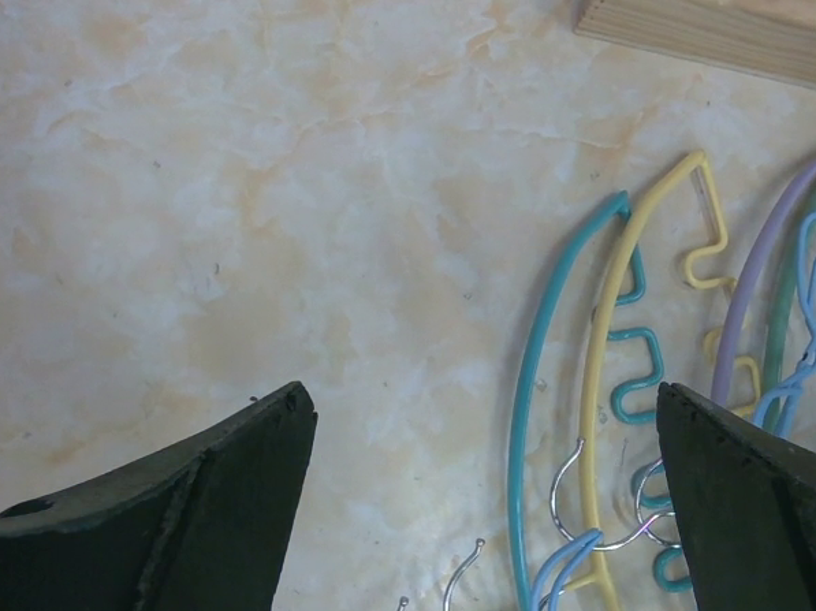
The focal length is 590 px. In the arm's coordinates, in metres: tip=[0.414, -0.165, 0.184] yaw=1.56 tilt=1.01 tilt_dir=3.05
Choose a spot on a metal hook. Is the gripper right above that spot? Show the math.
Metal hook: at (403, 602)
Where the gripper would land: (445, 402)
Offset right in the picture ≈ -0.020 m
Offset up in the picture ≈ -0.095 m
Picture right, in the arm's axes = (cos(yaw), sin(yaw)) = (cos(1.56), sin(1.56)) = (0.011, 1.000)
Picture up, in the arm's axes = (-sin(yaw), cos(yaw)) = (-1.000, 0.011)
Move = offset right · picture right + offset up · picture up = -0.020 · (0.011, 1.000) + (-0.095) · (-1.000, 0.011) = (0.095, -0.021) m
Goal = tip + move = (0.414, -0.165) + (0.095, -0.021) = (0.509, -0.186) m
Distance to move = √(0.095² + (-0.021)²) = 0.097 m
Lined up (within 0.02 m)? 0.097 ≥ 0.02, so no
